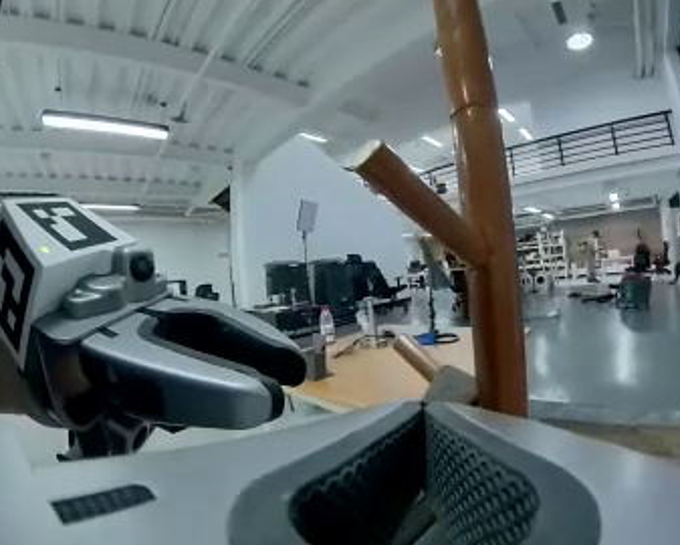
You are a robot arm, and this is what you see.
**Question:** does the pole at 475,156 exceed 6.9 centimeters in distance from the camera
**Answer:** Yes.

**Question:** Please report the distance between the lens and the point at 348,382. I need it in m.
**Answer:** Approx. 1.072 meters.

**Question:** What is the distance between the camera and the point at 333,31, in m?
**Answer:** Approx. 1.937 meters.

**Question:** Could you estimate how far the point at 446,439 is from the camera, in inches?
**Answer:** Approx. 3.3 inches.

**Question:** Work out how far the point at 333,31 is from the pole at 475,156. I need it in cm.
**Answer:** Approx. 245.2 centimeters.

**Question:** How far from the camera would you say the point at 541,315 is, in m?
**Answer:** Approx. 3.235 meters.

